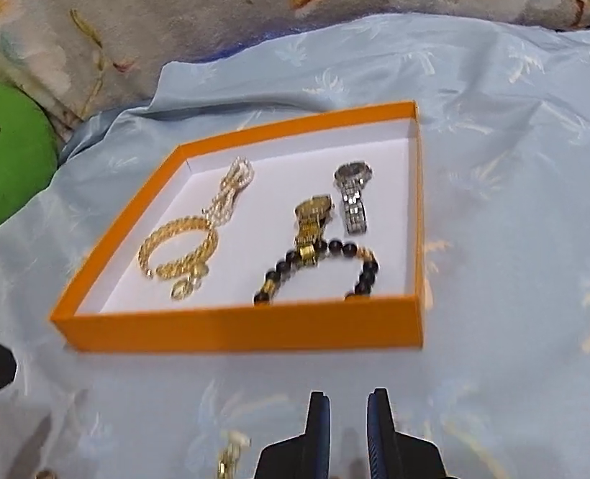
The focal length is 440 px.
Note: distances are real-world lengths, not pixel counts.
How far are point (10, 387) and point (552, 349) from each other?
0.31m

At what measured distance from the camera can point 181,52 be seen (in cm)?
52.1

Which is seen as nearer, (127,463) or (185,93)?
(127,463)

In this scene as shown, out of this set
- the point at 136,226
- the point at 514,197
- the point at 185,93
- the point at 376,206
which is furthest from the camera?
the point at 185,93

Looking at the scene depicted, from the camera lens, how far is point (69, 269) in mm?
334

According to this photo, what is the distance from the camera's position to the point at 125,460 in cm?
17.4

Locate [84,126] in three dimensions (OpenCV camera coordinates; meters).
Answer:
(-0.318, -0.177, 0.607)

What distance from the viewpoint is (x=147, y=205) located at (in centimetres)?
33.6

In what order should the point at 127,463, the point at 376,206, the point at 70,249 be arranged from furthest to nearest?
the point at 70,249
the point at 376,206
the point at 127,463

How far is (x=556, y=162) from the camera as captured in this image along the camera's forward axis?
248 millimetres

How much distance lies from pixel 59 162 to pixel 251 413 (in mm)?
589

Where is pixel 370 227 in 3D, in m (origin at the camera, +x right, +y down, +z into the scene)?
(0.043, -0.007, 0.257)

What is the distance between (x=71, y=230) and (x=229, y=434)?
291 millimetres

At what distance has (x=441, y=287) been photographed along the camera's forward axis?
203 millimetres

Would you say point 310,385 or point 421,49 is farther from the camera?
point 421,49

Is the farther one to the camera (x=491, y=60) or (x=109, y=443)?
(x=491, y=60)

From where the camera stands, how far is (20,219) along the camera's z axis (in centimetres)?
45.9

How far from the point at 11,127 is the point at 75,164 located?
15.0cm

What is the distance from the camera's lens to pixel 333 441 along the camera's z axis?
15.6 cm

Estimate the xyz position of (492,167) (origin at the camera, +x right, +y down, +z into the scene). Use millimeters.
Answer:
(124, -49, 264)

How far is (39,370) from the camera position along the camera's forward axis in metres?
0.24

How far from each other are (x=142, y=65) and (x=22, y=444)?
47.8 centimetres

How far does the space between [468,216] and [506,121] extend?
110 mm
